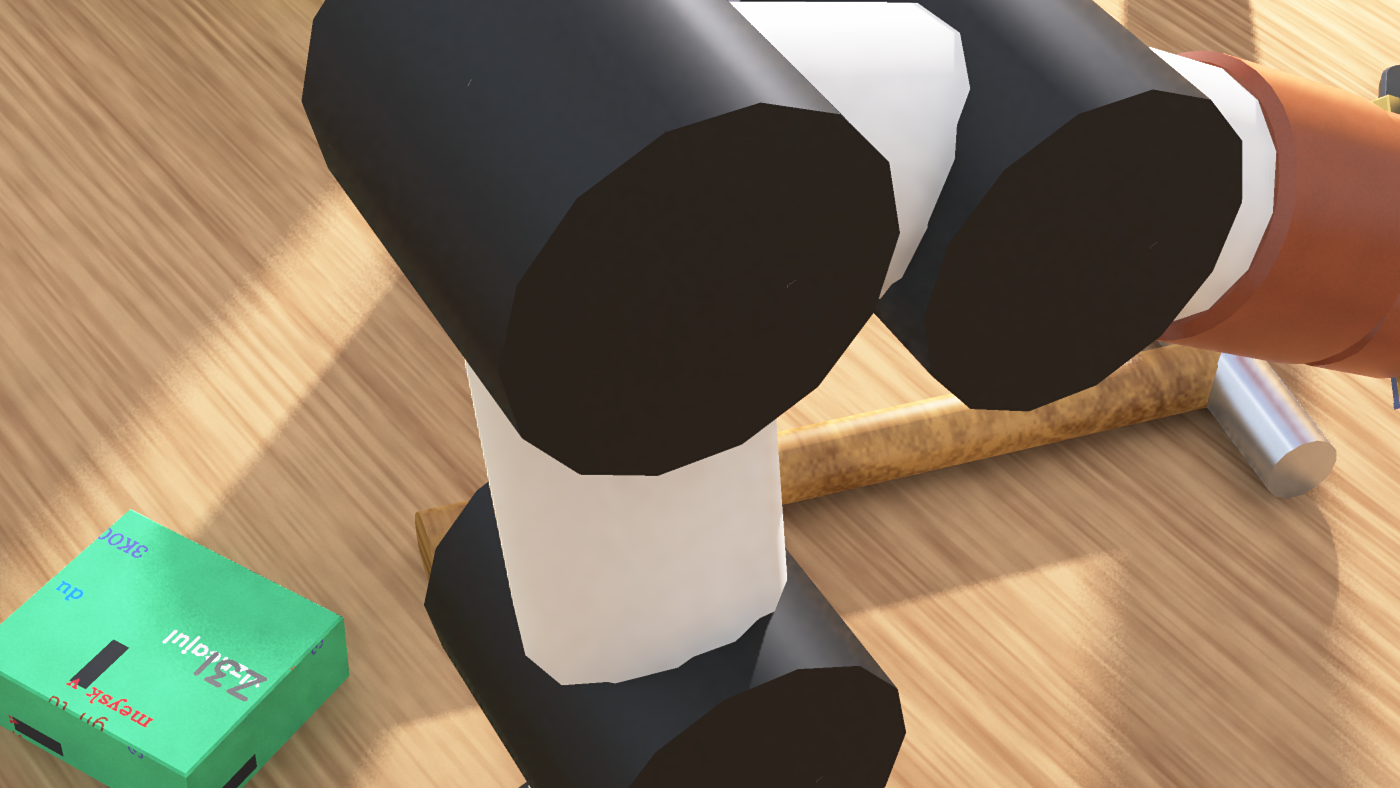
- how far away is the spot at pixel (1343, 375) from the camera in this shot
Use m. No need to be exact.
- 0.88 metres
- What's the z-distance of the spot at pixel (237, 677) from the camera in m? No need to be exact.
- 0.71 metres
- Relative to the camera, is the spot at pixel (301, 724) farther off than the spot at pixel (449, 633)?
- yes
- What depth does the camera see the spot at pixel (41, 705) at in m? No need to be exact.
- 0.71 metres
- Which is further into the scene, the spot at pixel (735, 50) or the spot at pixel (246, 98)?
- the spot at pixel (246, 98)
